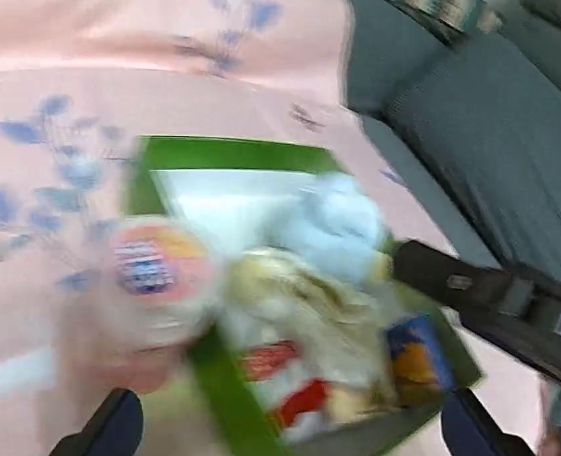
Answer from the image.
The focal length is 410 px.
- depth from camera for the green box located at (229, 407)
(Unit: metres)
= 0.22
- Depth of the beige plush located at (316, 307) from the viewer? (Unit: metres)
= 0.28
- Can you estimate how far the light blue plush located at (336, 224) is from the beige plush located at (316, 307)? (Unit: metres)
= 0.08
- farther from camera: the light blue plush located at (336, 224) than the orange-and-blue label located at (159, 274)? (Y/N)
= Y.
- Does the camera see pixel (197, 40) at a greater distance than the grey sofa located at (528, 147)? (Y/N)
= N.
